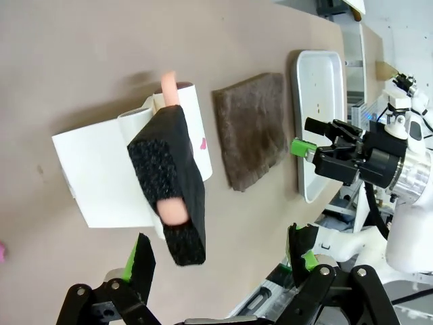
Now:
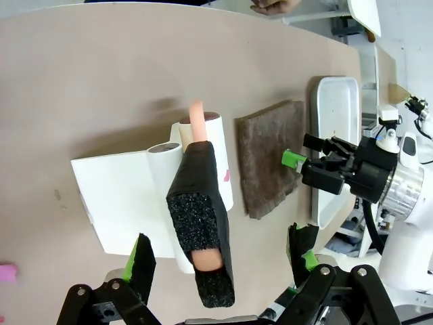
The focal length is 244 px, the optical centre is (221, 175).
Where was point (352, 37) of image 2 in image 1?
[337, 17]
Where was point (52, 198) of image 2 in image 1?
[35, 174]
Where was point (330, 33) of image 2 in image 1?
[315, 12]
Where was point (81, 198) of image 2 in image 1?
[63, 173]
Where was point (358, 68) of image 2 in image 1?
[341, 43]
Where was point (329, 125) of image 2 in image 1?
[312, 98]
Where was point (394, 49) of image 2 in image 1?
[380, 28]
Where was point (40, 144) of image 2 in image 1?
[22, 123]
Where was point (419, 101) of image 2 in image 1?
[407, 78]
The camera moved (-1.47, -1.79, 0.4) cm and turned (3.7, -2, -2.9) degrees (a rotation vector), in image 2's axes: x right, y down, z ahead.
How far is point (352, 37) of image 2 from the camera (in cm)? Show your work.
Match in image 1: (337, 17)
Lens distortion: too large to triangulate
Depth by eye ~ 286.2 cm
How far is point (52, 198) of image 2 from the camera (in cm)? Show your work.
Match in image 1: (35, 174)
Lens distortion: too large to triangulate
Depth by eye ~ 18.5 cm
